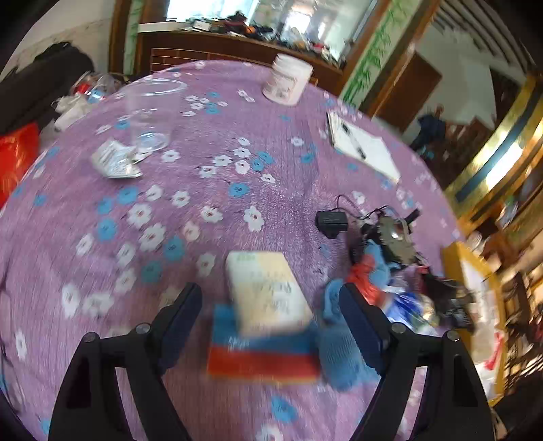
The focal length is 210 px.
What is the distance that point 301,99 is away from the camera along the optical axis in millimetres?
449

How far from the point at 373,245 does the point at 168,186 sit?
8.00 inches

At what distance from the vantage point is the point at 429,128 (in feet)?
6.636

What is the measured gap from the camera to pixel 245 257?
0.499 feet

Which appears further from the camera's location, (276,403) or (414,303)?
(414,303)

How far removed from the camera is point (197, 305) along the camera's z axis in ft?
0.335

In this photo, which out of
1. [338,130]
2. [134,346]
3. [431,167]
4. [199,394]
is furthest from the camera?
[431,167]

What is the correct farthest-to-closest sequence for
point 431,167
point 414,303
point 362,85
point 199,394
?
point 431,167 → point 362,85 → point 414,303 → point 199,394

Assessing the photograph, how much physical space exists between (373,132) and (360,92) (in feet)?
2.704

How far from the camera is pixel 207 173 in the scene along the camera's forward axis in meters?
0.215

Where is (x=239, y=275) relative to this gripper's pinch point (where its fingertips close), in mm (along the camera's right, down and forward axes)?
(-21, -3, 6)

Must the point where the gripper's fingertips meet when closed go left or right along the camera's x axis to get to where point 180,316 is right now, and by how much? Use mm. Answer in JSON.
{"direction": "left", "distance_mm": 41}

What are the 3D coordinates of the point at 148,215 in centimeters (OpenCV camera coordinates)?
(-11.0, -1.2, 16.5)

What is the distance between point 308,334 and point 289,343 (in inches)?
0.65

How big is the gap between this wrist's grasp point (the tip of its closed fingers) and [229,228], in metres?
0.074

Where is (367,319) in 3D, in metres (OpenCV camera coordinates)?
(0.042, 0.040, 0.079)

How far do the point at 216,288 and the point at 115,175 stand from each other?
146mm

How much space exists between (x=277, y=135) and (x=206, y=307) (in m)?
0.272

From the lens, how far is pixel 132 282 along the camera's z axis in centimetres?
12.9

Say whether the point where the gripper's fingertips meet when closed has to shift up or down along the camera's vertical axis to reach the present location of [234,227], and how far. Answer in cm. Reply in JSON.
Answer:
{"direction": "up", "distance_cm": 3.5}

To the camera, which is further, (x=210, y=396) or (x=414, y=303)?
(x=414, y=303)

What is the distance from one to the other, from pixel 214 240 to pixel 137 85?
0.643 ft

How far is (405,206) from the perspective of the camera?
33.4 centimetres

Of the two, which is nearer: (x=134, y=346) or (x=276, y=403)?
(x=134, y=346)

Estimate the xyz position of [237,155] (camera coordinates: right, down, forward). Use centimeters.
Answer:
(-4.2, -9.2, 24.8)

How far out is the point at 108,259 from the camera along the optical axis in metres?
0.130

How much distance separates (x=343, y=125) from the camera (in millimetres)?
442
